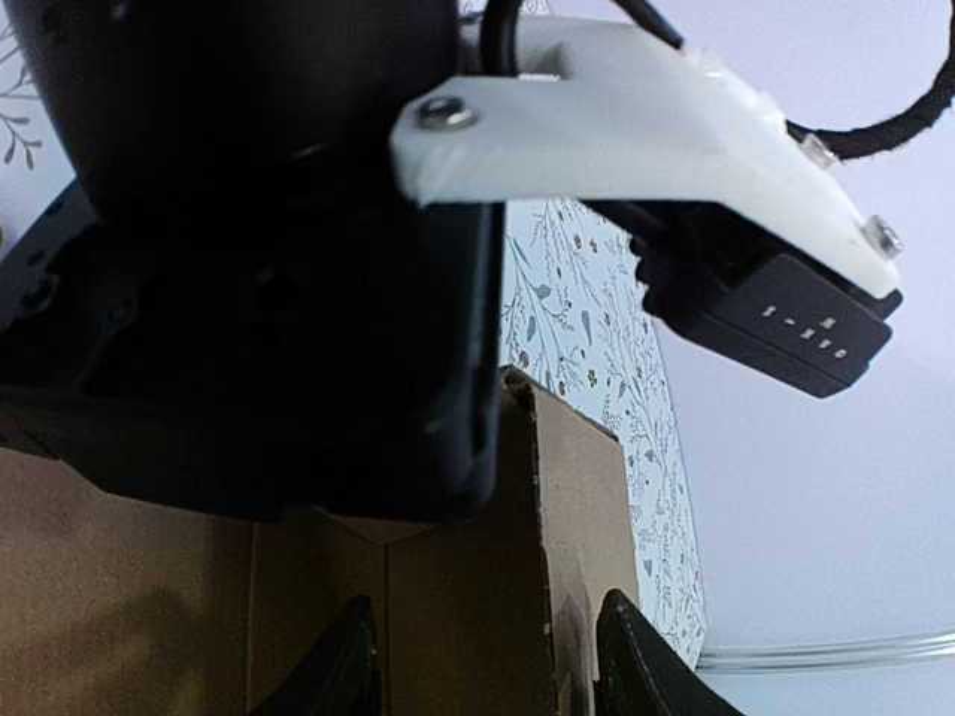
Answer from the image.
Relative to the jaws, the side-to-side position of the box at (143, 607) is 101 millimetres left.
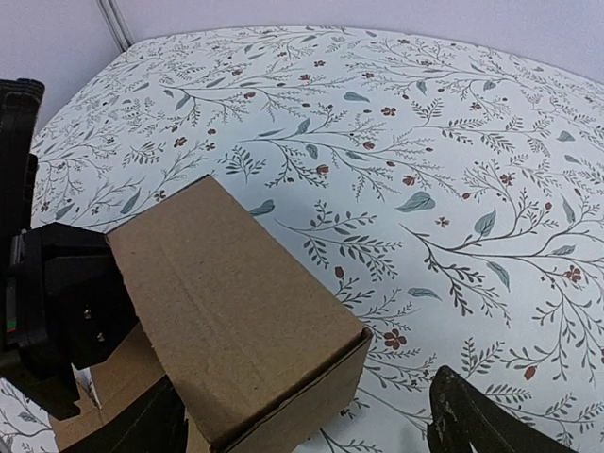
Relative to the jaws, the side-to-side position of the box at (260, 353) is 14 millimetres left.
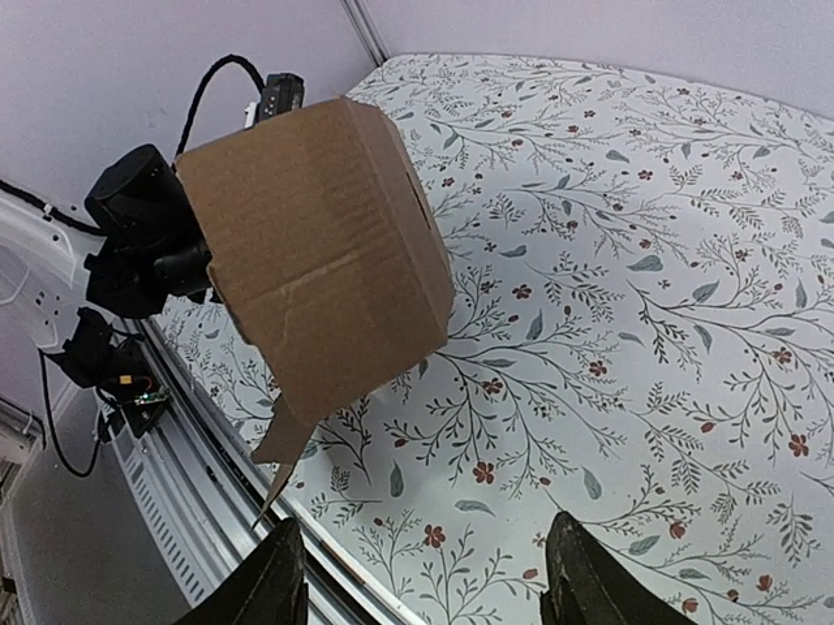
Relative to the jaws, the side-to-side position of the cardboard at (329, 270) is 29 millimetres left.
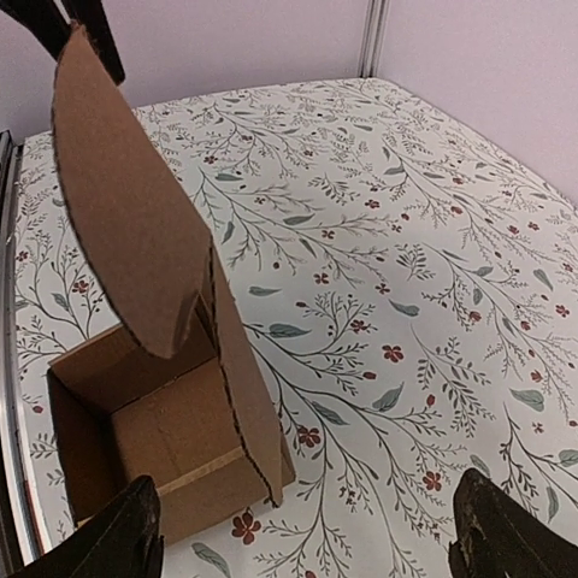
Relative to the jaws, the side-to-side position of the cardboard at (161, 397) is 94 millimetres left.
